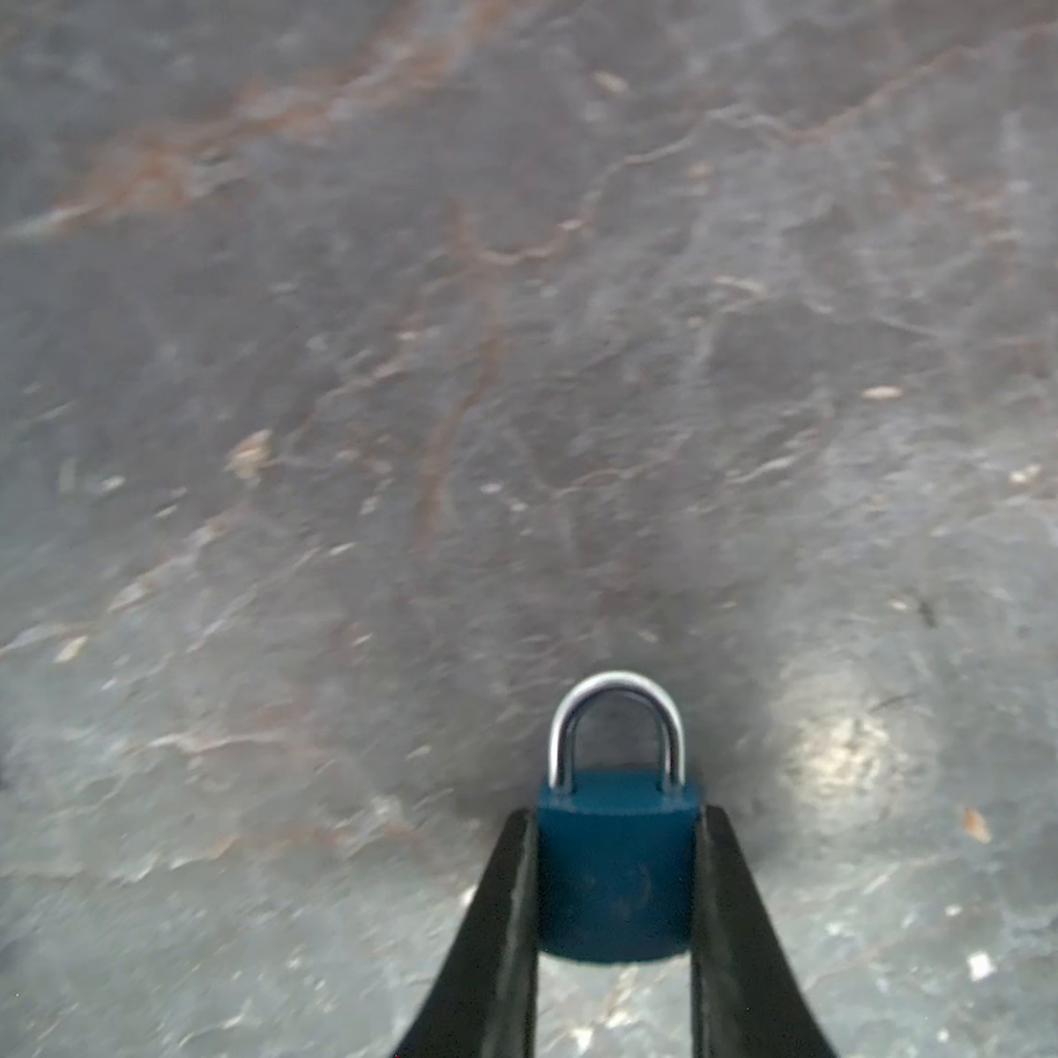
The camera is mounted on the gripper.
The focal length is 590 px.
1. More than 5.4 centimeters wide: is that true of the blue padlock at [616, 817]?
No
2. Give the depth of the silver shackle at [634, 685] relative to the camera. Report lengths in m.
0.096 meters
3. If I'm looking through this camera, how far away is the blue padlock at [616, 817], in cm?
8.7 centimeters
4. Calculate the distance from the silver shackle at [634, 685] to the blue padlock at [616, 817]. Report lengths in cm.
1.8 centimeters
